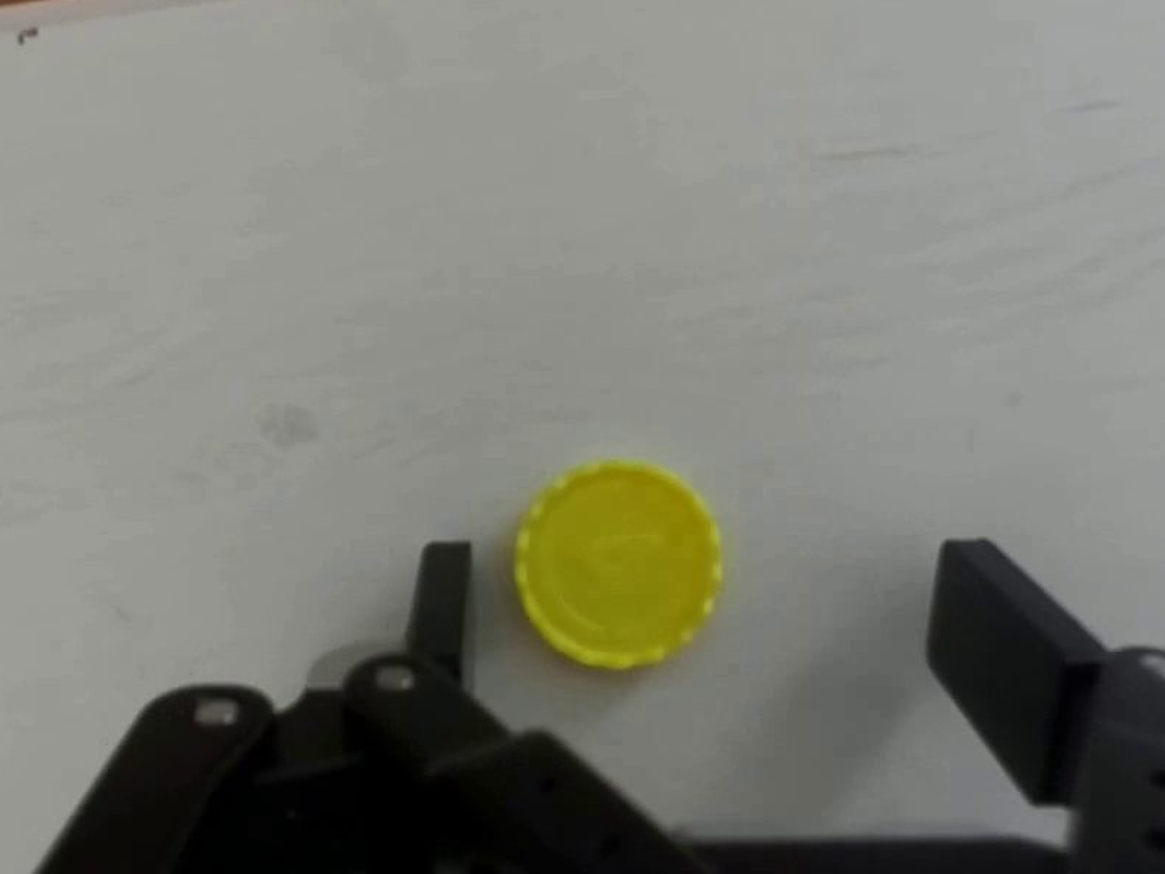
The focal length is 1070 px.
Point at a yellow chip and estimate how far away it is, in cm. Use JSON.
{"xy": [617, 564], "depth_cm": 16.4}
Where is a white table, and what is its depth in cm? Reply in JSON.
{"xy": [10, 367], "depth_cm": 16.3}
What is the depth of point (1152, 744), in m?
0.099
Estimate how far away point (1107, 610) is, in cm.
16.9
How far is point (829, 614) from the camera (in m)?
0.168
